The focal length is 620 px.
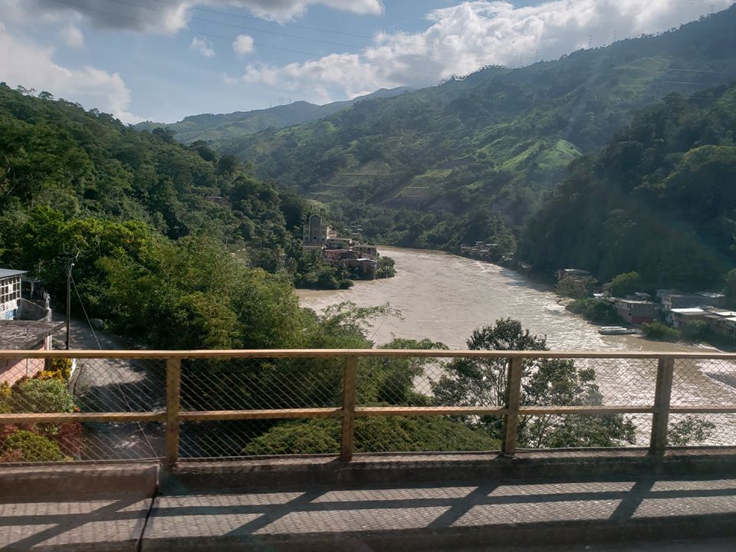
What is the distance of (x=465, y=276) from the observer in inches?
2041

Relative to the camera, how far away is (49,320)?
61.0 feet

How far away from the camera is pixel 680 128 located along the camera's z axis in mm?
57562

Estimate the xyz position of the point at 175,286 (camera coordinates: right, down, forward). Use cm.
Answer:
(-613, 33, 1967)

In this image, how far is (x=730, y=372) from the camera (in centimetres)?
829

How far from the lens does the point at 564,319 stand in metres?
37.0

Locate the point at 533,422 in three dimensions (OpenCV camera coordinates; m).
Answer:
(2.25, 1.98, 8.38)

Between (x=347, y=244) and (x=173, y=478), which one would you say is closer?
(x=173, y=478)

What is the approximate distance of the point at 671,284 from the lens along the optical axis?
1709 inches

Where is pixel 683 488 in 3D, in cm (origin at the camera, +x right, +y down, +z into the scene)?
(209, 141, 408)

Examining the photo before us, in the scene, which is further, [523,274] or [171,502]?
[523,274]

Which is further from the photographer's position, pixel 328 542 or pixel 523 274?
pixel 523 274

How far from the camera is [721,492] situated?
13.2 feet

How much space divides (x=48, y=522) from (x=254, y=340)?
13651mm

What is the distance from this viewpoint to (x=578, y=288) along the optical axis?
45156mm

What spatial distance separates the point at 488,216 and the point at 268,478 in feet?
246

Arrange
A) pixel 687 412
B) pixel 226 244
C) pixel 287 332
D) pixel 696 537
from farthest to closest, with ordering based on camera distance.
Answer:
pixel 226 244 > pixel 287 332 > pixel 687 412 > pixel 696 537

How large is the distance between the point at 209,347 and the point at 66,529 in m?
12.9

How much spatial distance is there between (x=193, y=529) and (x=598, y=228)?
186 ft

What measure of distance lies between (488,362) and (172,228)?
43.4 meters

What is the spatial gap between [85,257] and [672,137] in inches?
2122

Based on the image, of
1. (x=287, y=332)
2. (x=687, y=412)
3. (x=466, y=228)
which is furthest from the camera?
(x=466, y=228)

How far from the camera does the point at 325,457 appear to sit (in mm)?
4016
